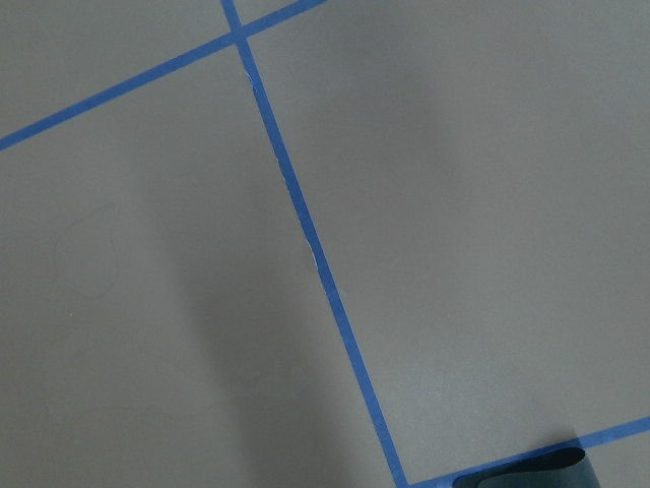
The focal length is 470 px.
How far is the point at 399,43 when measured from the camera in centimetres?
37.1

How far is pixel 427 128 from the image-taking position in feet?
1.211

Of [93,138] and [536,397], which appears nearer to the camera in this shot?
[536,397]

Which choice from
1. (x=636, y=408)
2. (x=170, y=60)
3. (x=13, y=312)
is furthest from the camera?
(x=13, y=312)

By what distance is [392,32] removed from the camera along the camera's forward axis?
371 millimetres

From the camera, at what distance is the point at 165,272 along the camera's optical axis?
405 mm

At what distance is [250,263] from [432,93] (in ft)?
0.660

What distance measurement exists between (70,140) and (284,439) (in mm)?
320

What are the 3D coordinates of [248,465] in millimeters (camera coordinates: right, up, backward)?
(-65, -189, -398)

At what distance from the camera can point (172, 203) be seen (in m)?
0.402

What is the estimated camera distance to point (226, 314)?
1.303ft

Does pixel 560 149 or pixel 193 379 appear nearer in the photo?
pixel 560 149

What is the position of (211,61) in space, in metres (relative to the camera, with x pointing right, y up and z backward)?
(-0.095, 0.152, -0.394)

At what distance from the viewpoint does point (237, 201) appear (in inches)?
15.49

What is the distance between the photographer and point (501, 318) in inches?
14.32

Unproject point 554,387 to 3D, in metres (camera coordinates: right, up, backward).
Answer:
(0.176, -0.112, -0.359)

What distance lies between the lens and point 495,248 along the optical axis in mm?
363

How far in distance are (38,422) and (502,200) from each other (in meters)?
0.450

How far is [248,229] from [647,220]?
0.307 meters

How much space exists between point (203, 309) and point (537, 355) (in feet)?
0.893

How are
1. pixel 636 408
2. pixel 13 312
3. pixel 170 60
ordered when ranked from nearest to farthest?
pixel 636 408, pixel 170 60, pixel 13 312

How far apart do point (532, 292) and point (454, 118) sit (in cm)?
14.7

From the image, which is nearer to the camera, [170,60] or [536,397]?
[536,397]
